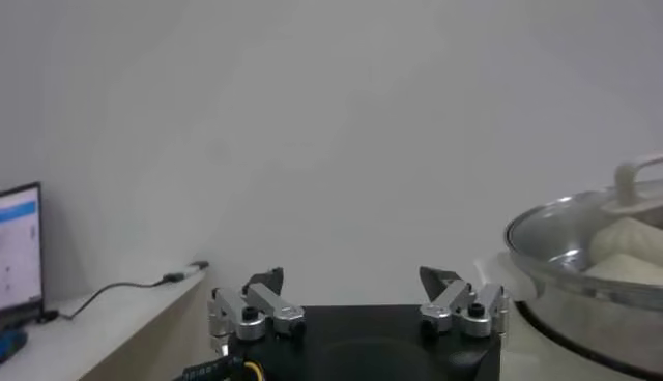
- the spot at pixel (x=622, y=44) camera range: 54.7 cm.
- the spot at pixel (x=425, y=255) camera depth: 62.4 cm.
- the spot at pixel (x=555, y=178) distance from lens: 58.3 cm.
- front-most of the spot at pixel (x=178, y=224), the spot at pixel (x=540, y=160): The spot at pixel (x=540, y=160).
